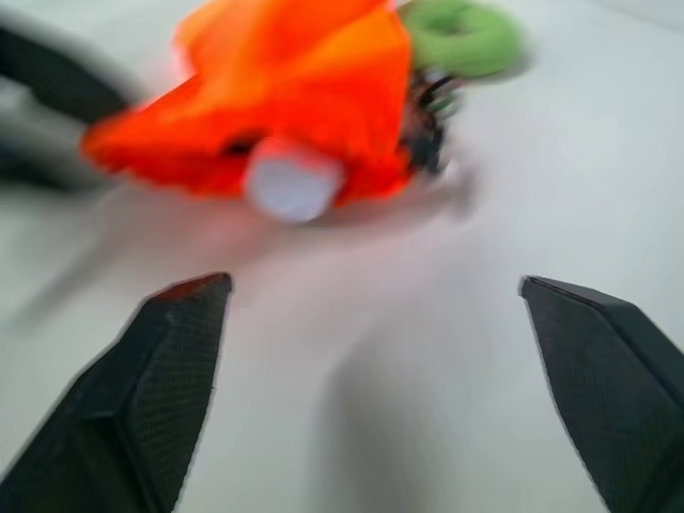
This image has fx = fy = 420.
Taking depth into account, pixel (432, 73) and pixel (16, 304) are 8.7 inches apart.
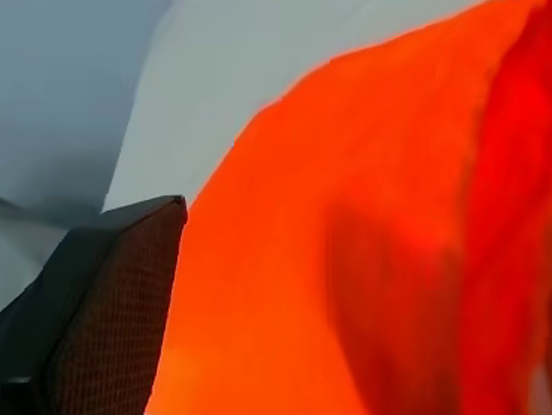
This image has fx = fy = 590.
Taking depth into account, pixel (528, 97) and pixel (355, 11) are 7.0 inches apart.
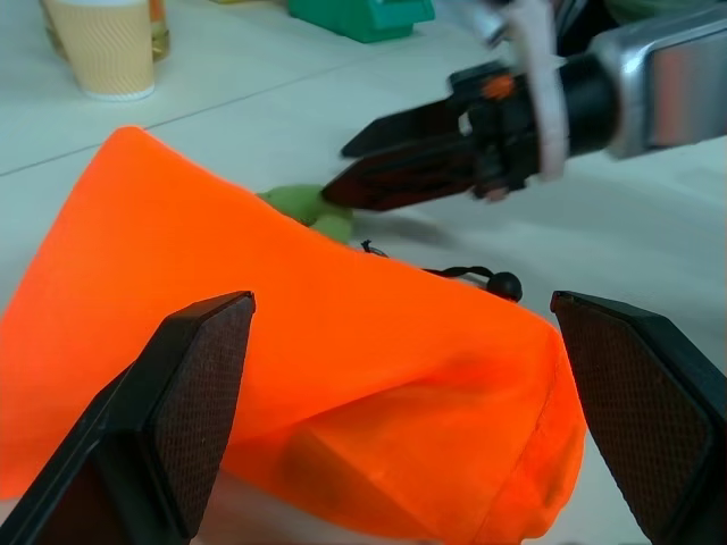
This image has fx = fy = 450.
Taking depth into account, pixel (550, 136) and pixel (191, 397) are 7.1 inches apart.
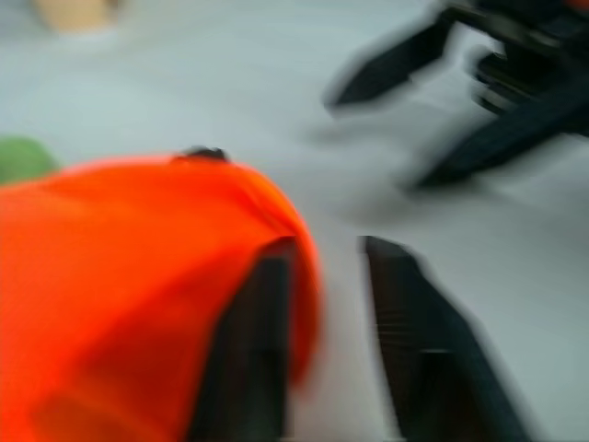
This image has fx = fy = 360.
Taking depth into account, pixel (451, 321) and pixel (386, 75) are 6.4 inches apart.
